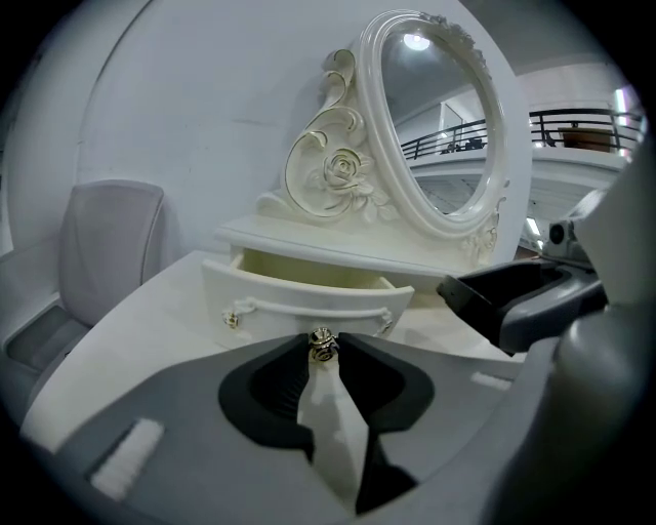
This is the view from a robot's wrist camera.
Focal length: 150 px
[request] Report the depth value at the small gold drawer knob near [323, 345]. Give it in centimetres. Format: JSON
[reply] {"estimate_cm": 10.0}
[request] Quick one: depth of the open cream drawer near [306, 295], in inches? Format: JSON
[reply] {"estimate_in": 4.0}
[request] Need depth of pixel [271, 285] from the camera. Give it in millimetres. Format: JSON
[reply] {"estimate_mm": 98}
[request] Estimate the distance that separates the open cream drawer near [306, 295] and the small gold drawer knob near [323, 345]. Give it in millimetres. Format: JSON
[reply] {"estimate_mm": 37}
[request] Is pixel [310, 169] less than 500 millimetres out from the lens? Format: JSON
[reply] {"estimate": true}
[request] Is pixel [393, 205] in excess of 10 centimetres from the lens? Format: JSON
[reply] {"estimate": true}
